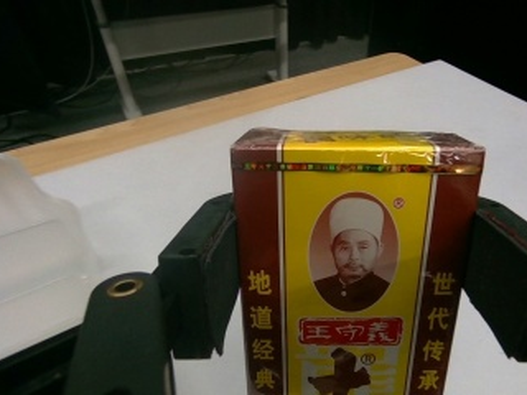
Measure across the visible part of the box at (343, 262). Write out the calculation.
Real size ≈ 5.4 cm
Endpoints: (240, 260), (462, 265)
Size in pixels = √((462 - 240)² + (265 - 260)²) = 222 px
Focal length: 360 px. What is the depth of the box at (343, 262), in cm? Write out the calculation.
Distance from the camera = focal length × real size / size in pixels = 360 × 5.4 / 222 = 8.8 cm
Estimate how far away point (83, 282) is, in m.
0.193
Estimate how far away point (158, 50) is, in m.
1.437
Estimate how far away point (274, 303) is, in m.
0.090
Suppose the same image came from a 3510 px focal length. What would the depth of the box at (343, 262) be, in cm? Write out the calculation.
Distance from the camera = focal length × real size / size in pixels = 3510 × 5.4 / 222 = 85.4 cm
